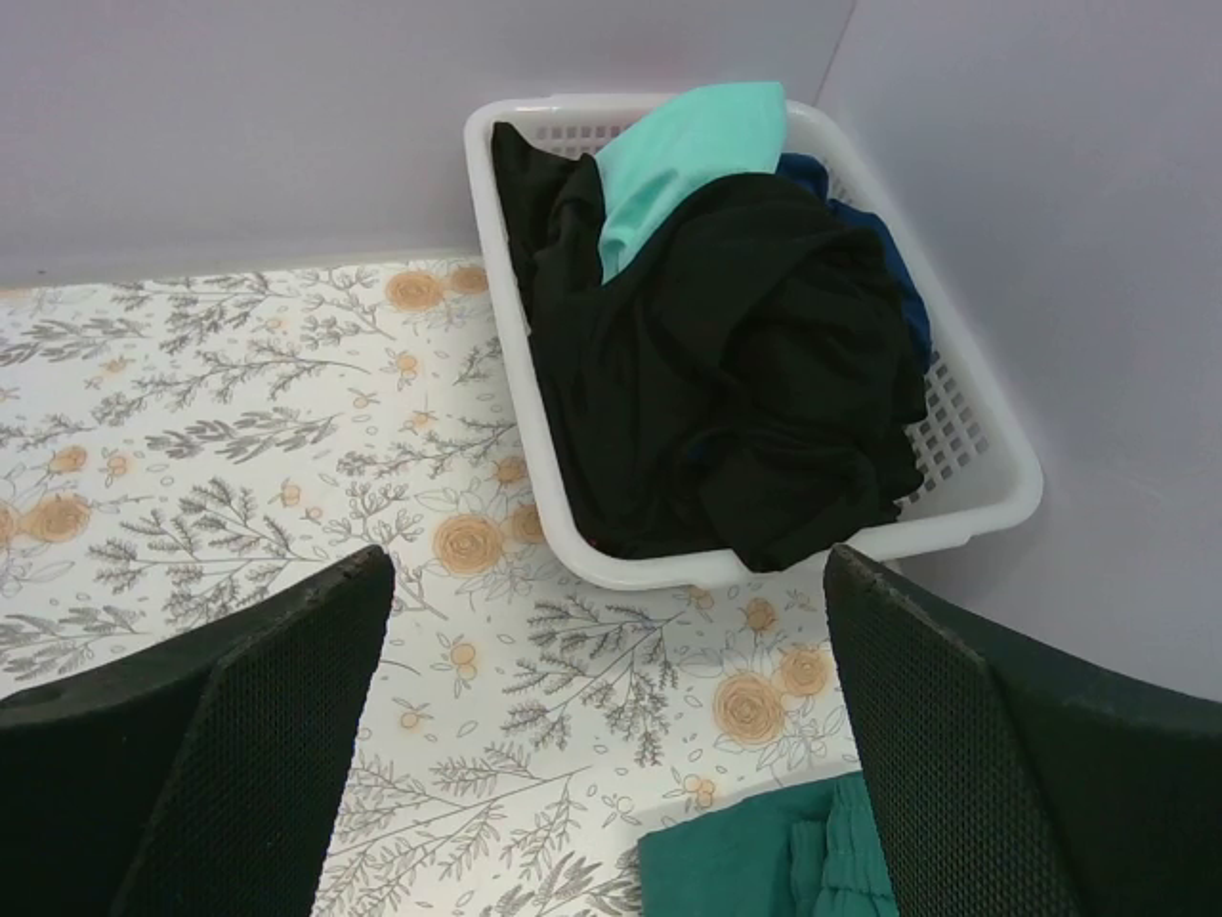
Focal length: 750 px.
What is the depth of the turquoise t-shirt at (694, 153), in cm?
46.8
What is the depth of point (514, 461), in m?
0.47
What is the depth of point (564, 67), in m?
0.48
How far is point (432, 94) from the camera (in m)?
0.47
